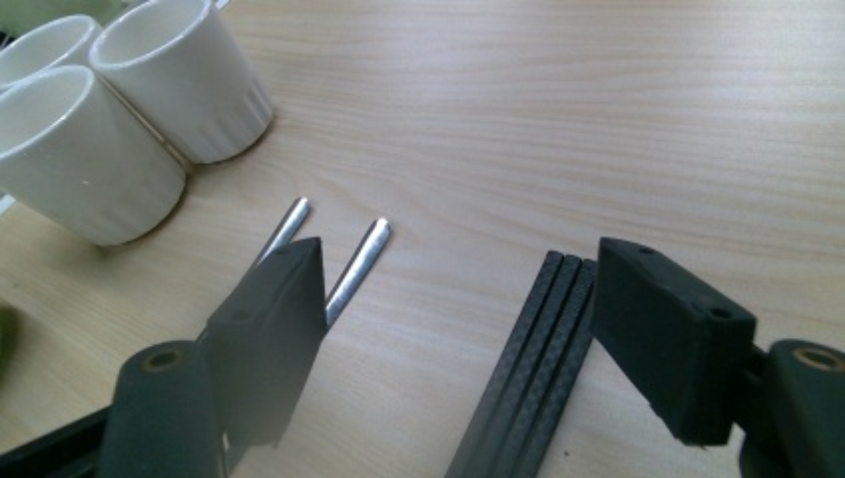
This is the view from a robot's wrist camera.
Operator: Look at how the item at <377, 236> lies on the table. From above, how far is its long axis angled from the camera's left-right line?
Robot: 61 deg
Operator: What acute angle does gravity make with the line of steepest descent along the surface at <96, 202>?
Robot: 0 deg
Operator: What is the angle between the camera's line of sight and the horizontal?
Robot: 54 deg
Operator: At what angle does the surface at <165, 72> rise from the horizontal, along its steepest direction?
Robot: 87 deg
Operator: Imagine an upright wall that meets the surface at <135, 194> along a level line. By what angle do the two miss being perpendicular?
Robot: 88 deg
